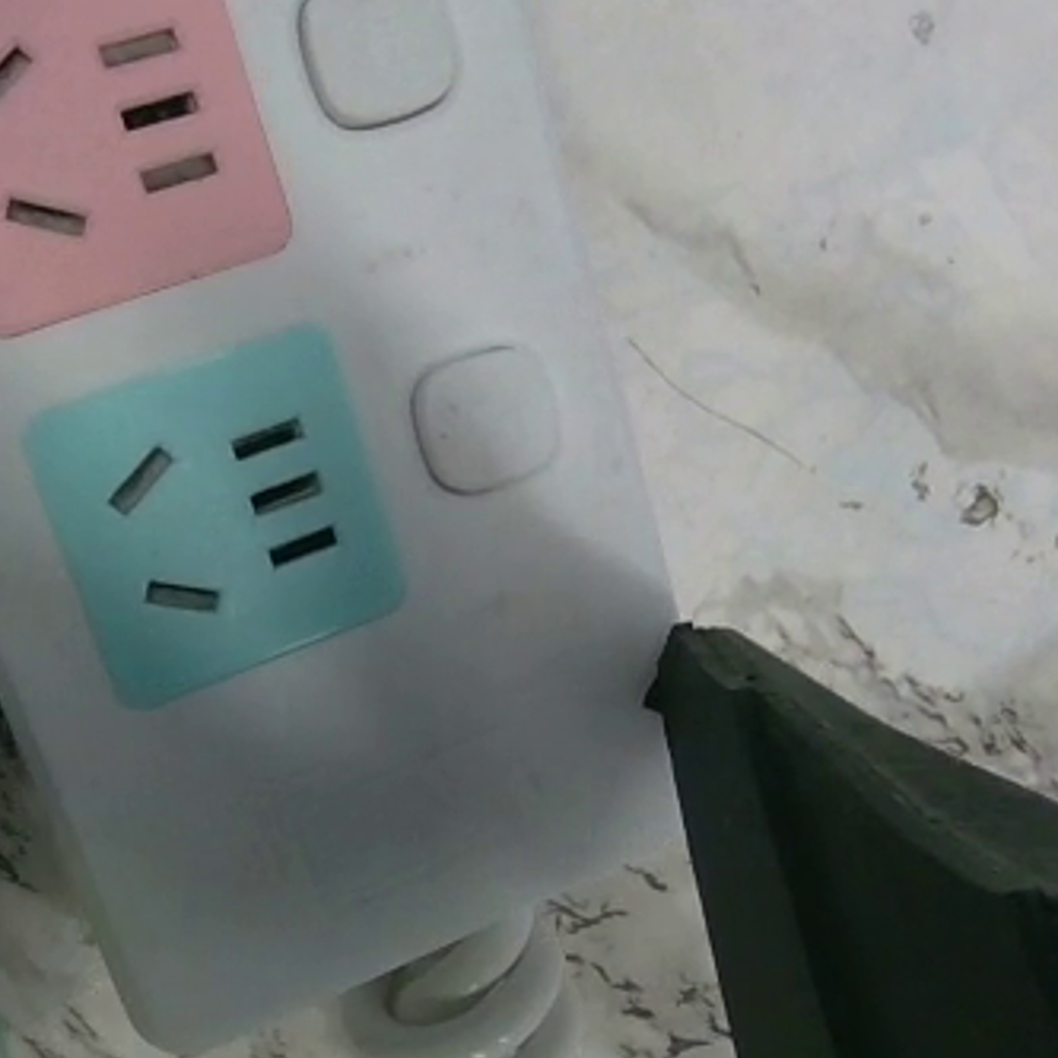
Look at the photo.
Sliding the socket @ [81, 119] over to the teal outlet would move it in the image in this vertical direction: down.
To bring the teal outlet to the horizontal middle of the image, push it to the right.
